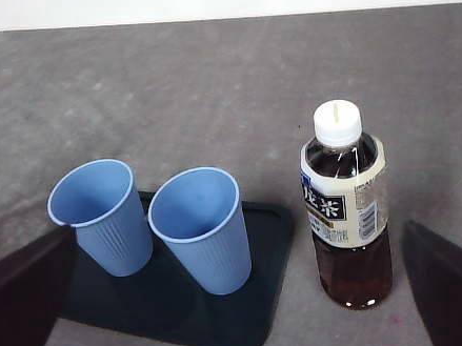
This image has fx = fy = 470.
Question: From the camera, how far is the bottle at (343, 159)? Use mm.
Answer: From where the picture was taken, the bottle at (343, 159) is about 318 millimetres away.

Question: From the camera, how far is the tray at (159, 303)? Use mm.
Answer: From where the picture was taken, the tray at (159, 303) is about 468 millimetres away.

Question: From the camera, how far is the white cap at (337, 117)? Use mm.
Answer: From where the picture was taken, the white cap at (337, 117) is about 313 millimetres away.

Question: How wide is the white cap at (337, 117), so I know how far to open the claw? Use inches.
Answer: To fit around the white cap at (337, 117), the fingers should spread 1.1 inches.

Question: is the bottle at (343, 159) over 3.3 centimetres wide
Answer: Yes.

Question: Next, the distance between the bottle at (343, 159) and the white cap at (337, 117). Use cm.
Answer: The straight-line distance between the bottle at (343, 159) and the white cap at (337, 117) is 2.9 centimetres.

